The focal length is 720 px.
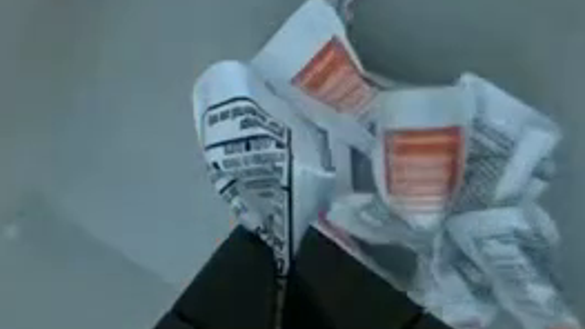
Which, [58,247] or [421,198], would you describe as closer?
[421,198]

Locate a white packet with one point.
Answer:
(248, 156)

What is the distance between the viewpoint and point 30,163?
0.655 feet

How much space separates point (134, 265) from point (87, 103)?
5.0cm

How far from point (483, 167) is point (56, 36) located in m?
0.113

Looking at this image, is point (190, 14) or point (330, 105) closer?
point (330, 105)

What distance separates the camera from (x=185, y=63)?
18.2 centimetres

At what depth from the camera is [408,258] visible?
166 mm

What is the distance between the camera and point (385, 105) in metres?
0.152

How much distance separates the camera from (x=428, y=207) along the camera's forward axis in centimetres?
15.5

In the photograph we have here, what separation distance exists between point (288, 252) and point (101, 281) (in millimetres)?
128

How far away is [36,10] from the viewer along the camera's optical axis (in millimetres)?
182

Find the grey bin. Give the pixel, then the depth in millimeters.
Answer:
(38,56), 190 millimeters

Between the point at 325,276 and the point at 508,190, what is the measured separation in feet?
0.278

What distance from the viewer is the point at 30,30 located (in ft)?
0.605

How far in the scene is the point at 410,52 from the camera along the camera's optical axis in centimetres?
17.2

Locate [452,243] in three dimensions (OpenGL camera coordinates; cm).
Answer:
(3.4, -1.7, -16.2)

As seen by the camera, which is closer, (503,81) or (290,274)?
(290,274)

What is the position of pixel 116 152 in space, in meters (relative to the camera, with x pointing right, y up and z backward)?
(-0.049, 0.003, -0.196)
